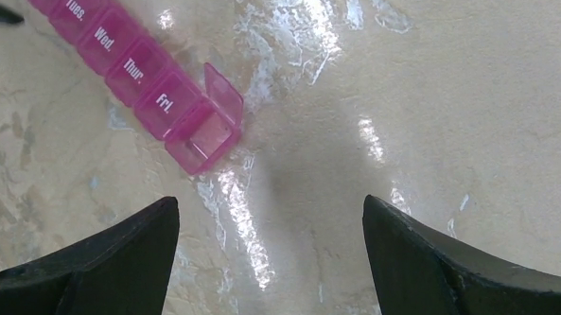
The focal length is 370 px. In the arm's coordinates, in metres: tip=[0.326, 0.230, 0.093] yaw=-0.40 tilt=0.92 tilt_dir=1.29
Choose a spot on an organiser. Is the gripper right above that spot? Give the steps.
Organiser: pixel (193, 120)
Spot straight below the gripper: (292, 193)
Gap right in the picture: about -0.055 m
Gap up in the picture: about 0.044 m
Picture right, in the arm's axes = (cos(yaw), sin(yaw)) = (cos(-0.40), sin(-0.40)) = (0.921, -0.389)
Picture up, in the arm's axes = (-sin(yaw), cos(yaw)) = (0.389, 0.921)
Move = gap right * picture right + gap up * picture up = -0.055 * (0.921, -0.389) + 0.044 * (0.389, 0.921) = (-0.034, 0.062) m
Target = tip + move = (0.326, 0.230) + (-0.034, 0.062) = (0.292, 0.292) m
Length of the move = sqrt((-0.034)^2 + 0.062^2) = 0.071 m
Lined up (within 0.02 m)? 0.071 >= 0.02, so no
